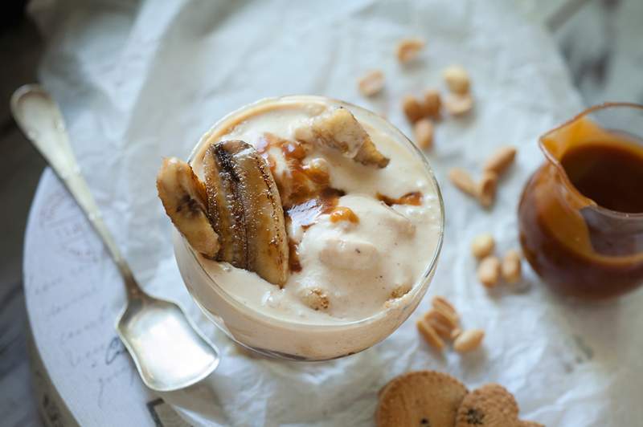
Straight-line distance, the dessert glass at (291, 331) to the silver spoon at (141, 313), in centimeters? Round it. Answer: 10 centimeters.
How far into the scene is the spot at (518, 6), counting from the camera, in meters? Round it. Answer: 0.55 meters.
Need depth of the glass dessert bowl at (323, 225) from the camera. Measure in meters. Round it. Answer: 0.37 meters.
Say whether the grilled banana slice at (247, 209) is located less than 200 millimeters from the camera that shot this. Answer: No.
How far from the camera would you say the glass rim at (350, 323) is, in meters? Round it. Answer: 0.36 meters.
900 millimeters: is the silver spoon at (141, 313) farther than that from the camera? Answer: No.
